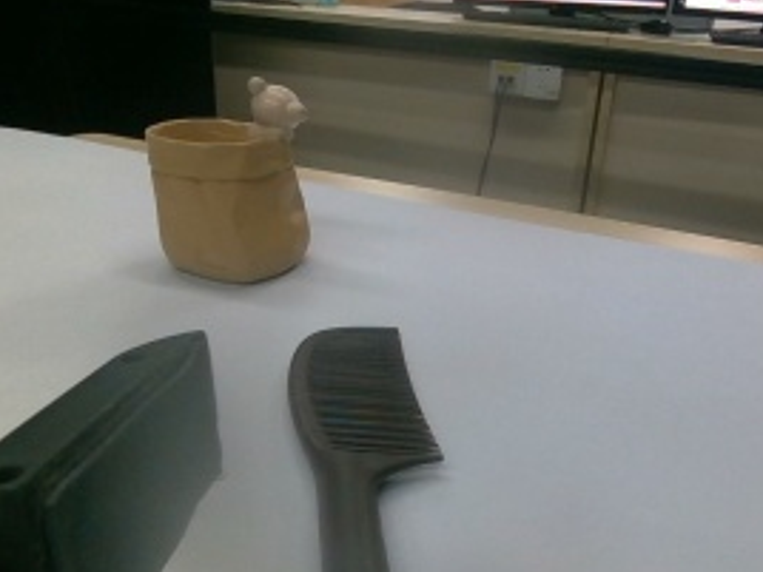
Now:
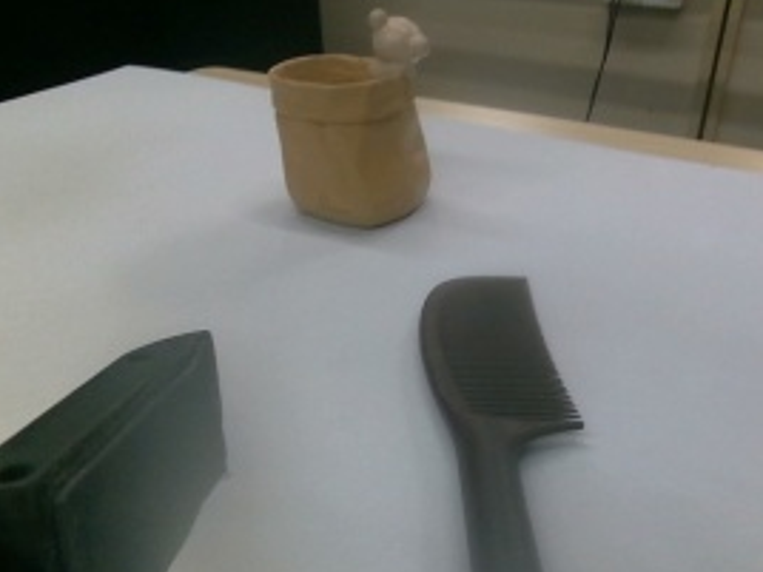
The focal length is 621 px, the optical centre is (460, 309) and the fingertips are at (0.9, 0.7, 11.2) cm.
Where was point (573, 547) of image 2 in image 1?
[427, 571]
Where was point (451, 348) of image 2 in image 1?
[317, 391]
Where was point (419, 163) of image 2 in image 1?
[298, 223]
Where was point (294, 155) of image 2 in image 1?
[169, 211]
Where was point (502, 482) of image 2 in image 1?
[360, 512]
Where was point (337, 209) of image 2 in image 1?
[212, 265]
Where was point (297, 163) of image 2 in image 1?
[172, 219]
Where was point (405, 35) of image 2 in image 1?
[283, 101]
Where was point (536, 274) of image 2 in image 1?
[408, 325]
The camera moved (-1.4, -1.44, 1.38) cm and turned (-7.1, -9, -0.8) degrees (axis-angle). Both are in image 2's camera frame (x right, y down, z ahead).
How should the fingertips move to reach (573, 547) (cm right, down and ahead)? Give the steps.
Same point in image 1: (427, 571)
Lens distortion: small
Corrected for the turn = (427, 571) rotated by (7.1, 9, 0.8) degrees = (521, 485)
Disparity in y = 485 - 547 = -62 px
Pixels from centre = 485 - 309 = 176 px
Depth = (focal length · move down - pixels from centre · move ahead) / disparity = (621 · (-1.44) - 176 · 1.38) / (-62) = (-894.24 - 242.88) / (-62) = -1137.12 / (-62) = 18.3 cm
Right of the camera = (x - centre x) · depth / focal length = (573 - 460) · 18.3 / 621 = 3.3 cm
Down from the camera = (y - centre y) · depth / focal length = (547 - 309) · 18.3 / 621 = 7.0 cm
From the fingertips = (right, down, depth) - fingertips = (3.3, 7.0, 18.3) - (0.9, 0.7, 11.2) = (2.4, 6.3, 7.1) cm
Between the fingers? no
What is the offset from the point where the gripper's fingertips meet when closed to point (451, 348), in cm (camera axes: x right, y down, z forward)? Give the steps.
Same point in image 1: (317, 391)
Lens distortion: small
Corrected for the turn = (317, 391) rotated by (7.1, 9, 0.8) degrees = (417, 311)
Disparity in y = 311 - 348 = -37 px
Pixels from centre = 311 - 309 = 2 px
Depth = (focal length · move down - pixels from centre · move ahead) / disparity = (621 · (-1.44) - 2 · 1.38) / (-37) = (-894.24 - 2.76) / (-37) = -897 / (-37) = 24.2 cm
Right of the camera = (x - centre x) · depth / focal length = (451 - 460) · 24.2 / 621 = -0.4 cm
Down from the camera = (y - centre y) · depth / focal length = (348 - 309) · 24.2 / 621 = 1.5 cm
From the fingertips = (right, down, depth) - fingertips = (-0.4, 1.5, 24.2) - (0.9, 0.7, 11.2) = (-1.3, 0.8, 13.0) cm
Between the fingers? no
